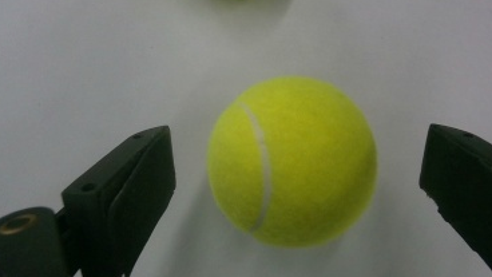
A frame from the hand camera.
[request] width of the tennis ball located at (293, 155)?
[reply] 6.1 cm
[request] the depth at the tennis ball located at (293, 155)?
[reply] 8.9 cm
